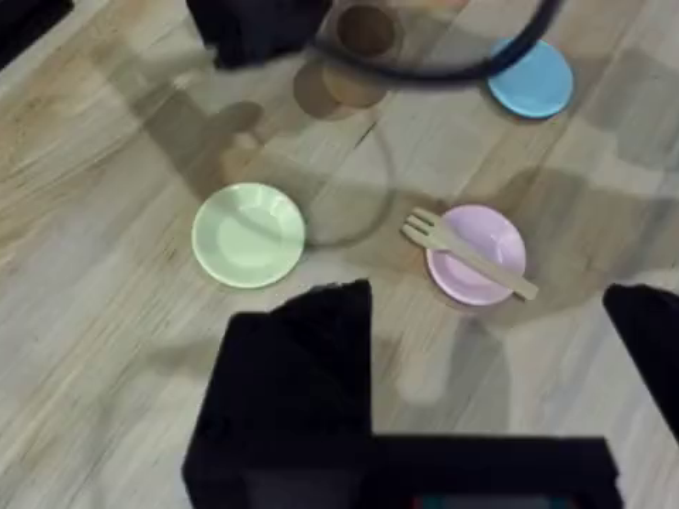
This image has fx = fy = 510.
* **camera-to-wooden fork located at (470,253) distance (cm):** 38.2
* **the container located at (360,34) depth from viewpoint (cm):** 40.1
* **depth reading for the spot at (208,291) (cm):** 37.4
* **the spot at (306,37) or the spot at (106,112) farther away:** spot at (106,112)
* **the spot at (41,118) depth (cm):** 39.6
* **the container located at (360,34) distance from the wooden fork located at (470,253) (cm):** 19.0
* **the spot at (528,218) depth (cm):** 41.3
